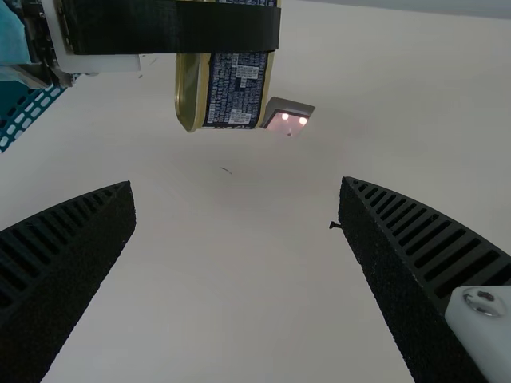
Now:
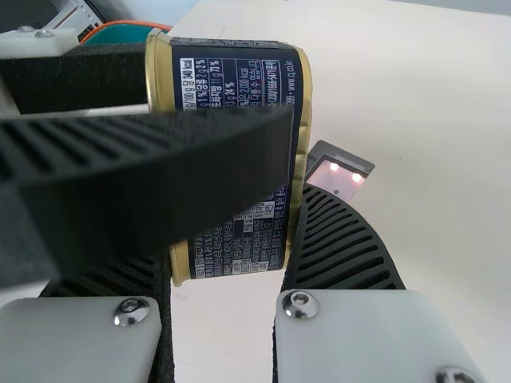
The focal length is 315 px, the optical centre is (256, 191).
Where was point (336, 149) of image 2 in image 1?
[286, 102]
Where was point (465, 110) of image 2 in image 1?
[368, 69]
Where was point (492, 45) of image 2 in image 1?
[379, 29]
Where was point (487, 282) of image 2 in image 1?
[394, 167]
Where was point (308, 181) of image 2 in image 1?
[267, 128]
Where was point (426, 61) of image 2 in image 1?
[339, 41]
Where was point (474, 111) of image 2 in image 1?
[374, 69]
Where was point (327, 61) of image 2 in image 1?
hidden
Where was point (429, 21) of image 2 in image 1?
[338, 16]
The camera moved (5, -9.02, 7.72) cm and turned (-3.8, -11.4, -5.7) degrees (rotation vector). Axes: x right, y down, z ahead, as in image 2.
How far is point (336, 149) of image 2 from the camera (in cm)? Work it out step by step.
Same point in image 1: (286, 102)
Lens distortion: small
With the camera's turn undone = (286, 102) rotated by (3.8, 11.4, 5.7) degrees = (363, 81)
Shift in y = 81 - 149 = -68 px
Pixels from centre = 81 - 191 = -110 px
Depth = (focal length * move down - pixels from centre * move ahead) / shift = (315 * (-9.02) - (-110) * 7.72) / (-68) = (-2841.3 - (-849.2)) / (-68) = -1992.1 / (-68) = 29.3 cm
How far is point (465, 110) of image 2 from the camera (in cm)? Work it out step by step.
Same point in image 1: (368, 69)
Lens distortion: small
With the camera's turn undone = (368, 69) rotated by (3.8, 11.4, 5.7) degrees = (465, 47)
Shift in y = 47 - 110 = -63 px
Pixels from centre = 47 - 191 = -144 px
Depth = (focal length * move down - pixels from centre * move ahead) / shift = (315 * (-9.02) - (-144) * 7.72) / (-63) = (-2841.3 - (-1111.68)) / (-63) = -1729.62 / (-63) = 27.5 cm
